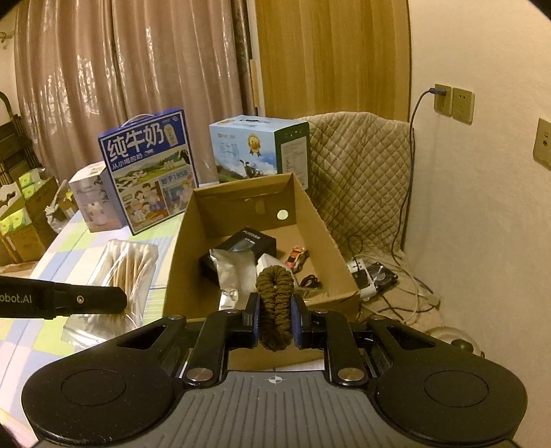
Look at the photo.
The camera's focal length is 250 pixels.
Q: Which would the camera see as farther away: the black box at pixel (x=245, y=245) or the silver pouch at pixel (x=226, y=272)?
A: the black box
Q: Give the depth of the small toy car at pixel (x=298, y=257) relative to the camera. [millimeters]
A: ~481 mm
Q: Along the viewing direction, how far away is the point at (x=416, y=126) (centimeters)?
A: ~73.2 cm
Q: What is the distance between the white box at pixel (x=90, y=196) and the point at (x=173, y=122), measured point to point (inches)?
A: ~12.8 in
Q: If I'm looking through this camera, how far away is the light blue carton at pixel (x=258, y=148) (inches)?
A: ~23.8 in
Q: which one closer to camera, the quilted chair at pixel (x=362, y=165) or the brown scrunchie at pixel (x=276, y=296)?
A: the brown scrunchie
